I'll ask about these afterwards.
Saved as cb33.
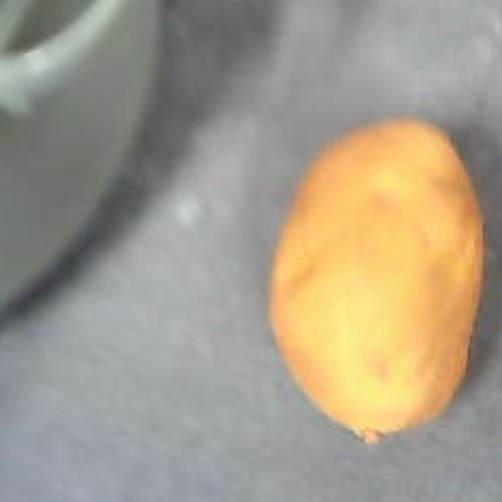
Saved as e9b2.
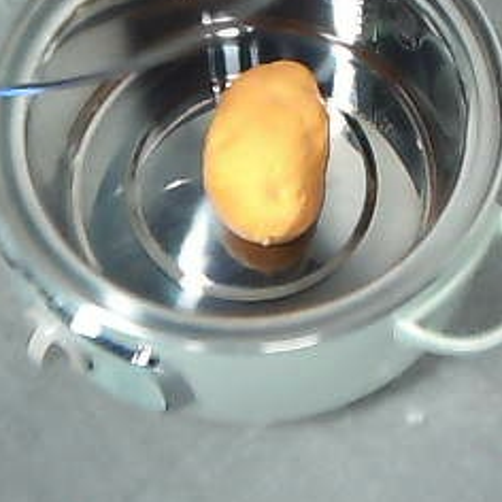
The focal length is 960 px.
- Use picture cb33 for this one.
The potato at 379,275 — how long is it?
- Best guess, 3.7 inches.
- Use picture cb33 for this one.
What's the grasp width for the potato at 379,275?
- Something like 2.5 inches.
